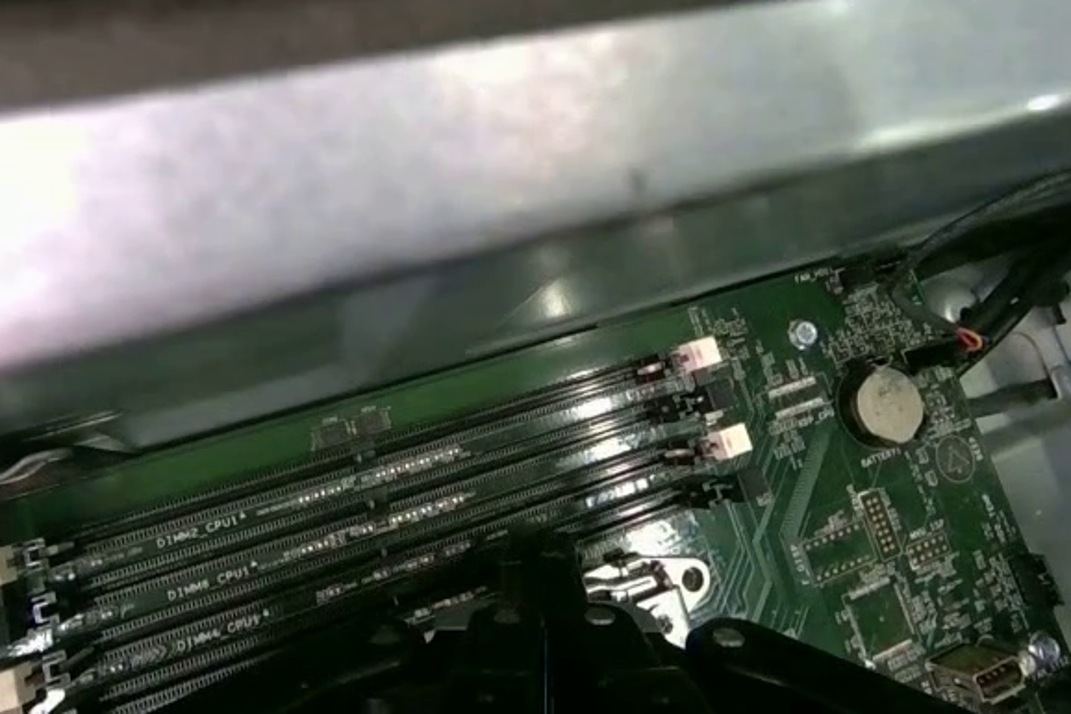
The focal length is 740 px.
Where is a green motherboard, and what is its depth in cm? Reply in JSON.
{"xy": [180, 559], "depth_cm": 15.0}
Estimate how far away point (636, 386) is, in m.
0.178
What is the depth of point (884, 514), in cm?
18.9
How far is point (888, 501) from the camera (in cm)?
19.0
